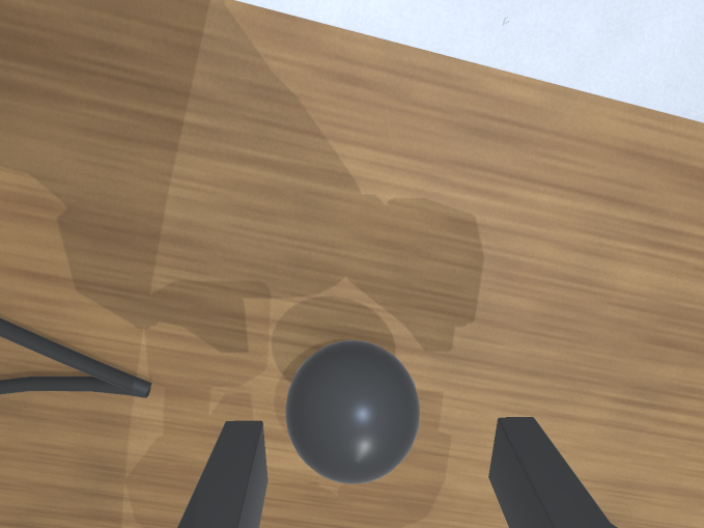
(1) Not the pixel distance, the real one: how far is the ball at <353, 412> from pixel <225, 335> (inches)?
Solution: 2.1 in
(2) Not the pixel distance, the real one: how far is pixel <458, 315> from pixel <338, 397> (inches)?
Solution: 2.0 in
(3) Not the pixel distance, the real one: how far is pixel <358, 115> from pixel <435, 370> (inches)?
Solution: 3.5 in
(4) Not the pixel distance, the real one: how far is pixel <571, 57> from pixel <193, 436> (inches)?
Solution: 6.7 in
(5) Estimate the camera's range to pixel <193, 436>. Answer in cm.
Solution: 15.3 cm
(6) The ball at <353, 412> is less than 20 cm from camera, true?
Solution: yes
